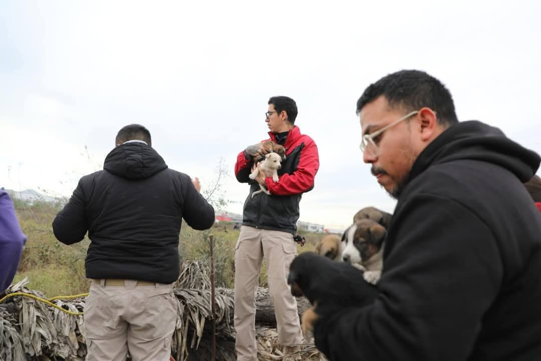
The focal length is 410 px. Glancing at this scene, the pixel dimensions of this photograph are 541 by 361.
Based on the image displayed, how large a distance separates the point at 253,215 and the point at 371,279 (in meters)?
3.72

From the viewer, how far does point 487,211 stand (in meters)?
1.19

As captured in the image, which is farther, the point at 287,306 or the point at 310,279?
the point at 287,306

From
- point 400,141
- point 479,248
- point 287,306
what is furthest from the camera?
point 287,306

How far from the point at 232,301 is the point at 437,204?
18.1 feet

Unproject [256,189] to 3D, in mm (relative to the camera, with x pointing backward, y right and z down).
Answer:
(-5633, -195, 120)

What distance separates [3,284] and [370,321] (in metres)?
2.28

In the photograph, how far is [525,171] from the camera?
1441 millimetres

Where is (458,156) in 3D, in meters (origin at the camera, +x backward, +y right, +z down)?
(-1.42, 0.65, -0.08)

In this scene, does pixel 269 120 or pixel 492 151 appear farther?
pixel 269 120

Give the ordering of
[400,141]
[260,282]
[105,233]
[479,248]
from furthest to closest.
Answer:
[260,282], [105,233], [400,141], [479,248]

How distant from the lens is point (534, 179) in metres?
3.72

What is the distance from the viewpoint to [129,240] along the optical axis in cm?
391

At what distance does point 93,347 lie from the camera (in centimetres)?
387

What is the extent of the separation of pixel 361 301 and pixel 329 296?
116 mm

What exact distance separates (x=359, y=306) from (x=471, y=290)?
16.9 inches

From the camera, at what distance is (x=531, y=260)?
1.26 metres

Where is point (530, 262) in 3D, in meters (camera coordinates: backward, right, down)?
(-1.26, 0.79, 0.25)

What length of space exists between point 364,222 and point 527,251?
105 cm

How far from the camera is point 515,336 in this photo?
1.27 m

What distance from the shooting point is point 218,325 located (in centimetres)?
612

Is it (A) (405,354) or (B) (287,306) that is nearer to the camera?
(A) (405,354)

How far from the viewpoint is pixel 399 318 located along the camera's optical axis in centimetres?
118
